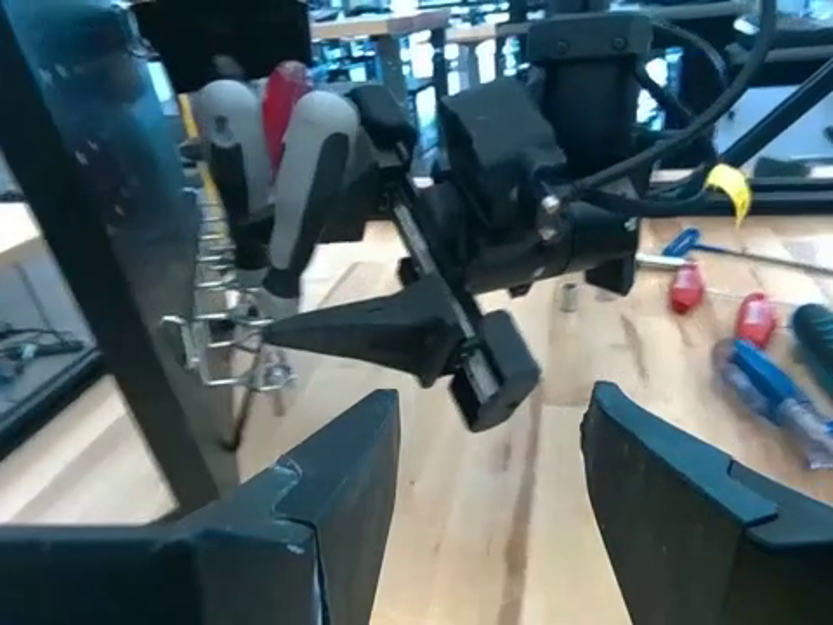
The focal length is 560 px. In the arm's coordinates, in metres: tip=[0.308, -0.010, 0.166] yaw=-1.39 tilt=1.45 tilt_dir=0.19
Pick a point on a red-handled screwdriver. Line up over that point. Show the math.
Red-handled screwdriver: at (686, 289)
Where the gripper would land: below the picture
Gap right in the picture ≈ 0.180 m
Gap up in the picture ≈ 0.342 m
Picture right, in the arm's axes = (cos(yaw), sin(yaw)) = (cos(-1.39), sin(-1.39)) = (0.180, -0.984)
Picture up, in the arm's axes = (-sin(yaw), cos(yaw)) = (0.984, 0.180)
Move = gap right · picture right + gap up · picture up = 0.180 · (0.180, -0.984) + 0.342 · (0.984, 0.180) = (0.369, -0.116) m
Target = tip + move = (0.308, -0.010) + (0.369, -0.116) = (0.677, -0.126) m
Distance to move = √(0.369² + (-0.116)²) = 0.387 m
Lined up already (within 0.02 m)? 0.387 ≥ 0.02, so no
